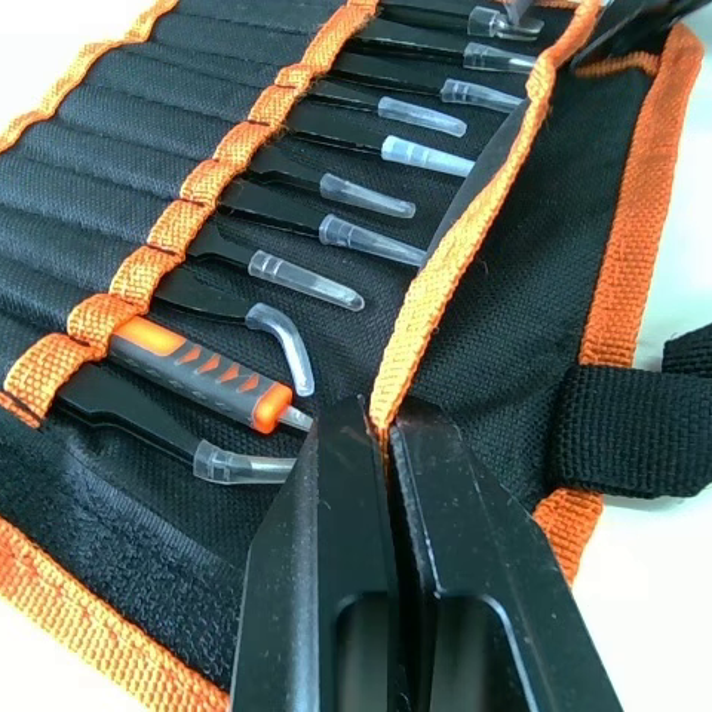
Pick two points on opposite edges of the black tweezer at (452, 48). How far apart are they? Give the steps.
True size ≈ 5.2 cm
Edges: (358, 32), (535, 62)
Size in pixels = √((535 - 358)² + (62 - 32)²) = 180 px
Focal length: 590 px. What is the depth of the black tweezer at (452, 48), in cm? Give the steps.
Depth = focal length × true size / size in pixels = 590 × 5.2 / 180 = 17.0 cm
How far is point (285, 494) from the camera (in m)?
0.070
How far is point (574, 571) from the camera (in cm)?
9.3
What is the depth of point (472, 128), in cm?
15.4
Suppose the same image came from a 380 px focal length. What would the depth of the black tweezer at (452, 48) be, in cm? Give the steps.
Depth = focal length × true size / size in pixels = 380 × 5.2 / 180 = 11.0 cm
